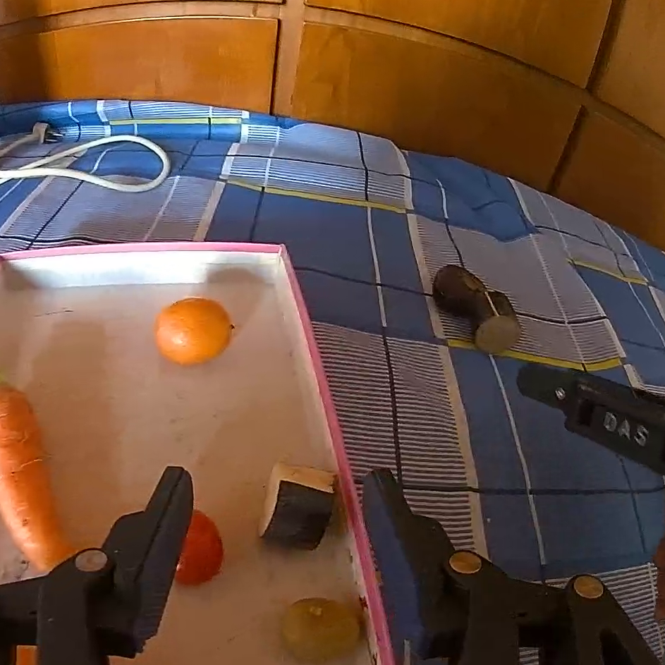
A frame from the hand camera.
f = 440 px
### If the orange at x=194, y=328 is nudged a bit to the left in the camera view, does the horizontal gap between it and the carrot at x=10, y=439 shrink? Return JSON.
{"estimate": "yes"}

### If the photo were rotated 180 degrees, which side would the carrot end up on, left or right? Return JSON.
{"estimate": "right"}

### Was the camera aimed too far right to have the red tomato at x=202, y=551 centred? Return JSON.
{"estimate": "yes"}

